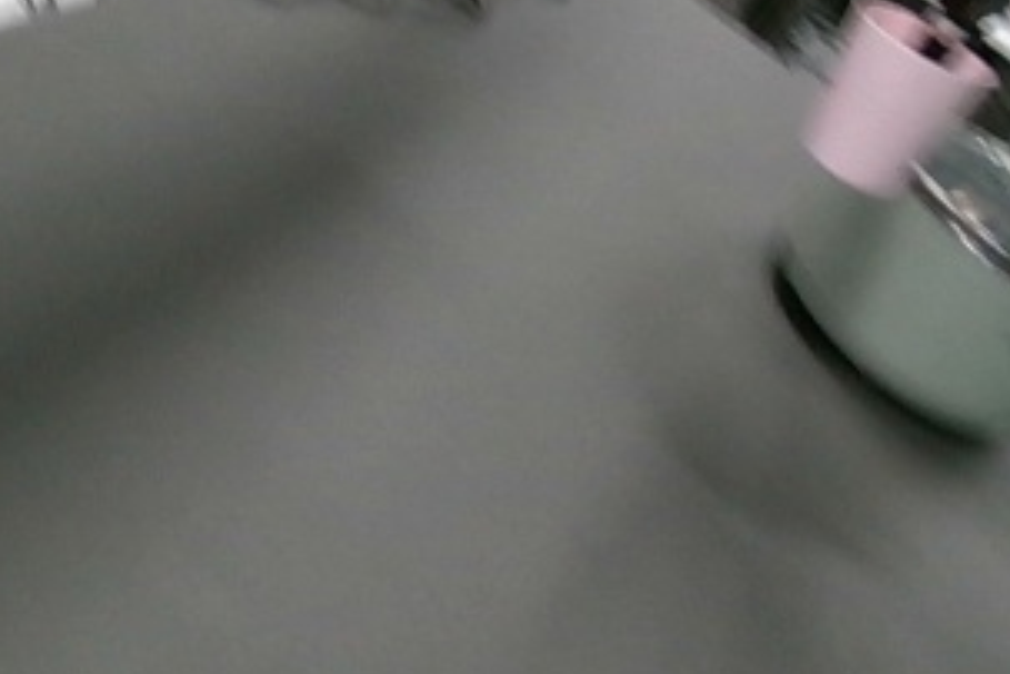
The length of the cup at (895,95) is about 0.094 meters.
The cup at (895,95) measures 0.065 meters across.
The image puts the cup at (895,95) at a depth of 0.649 meters.
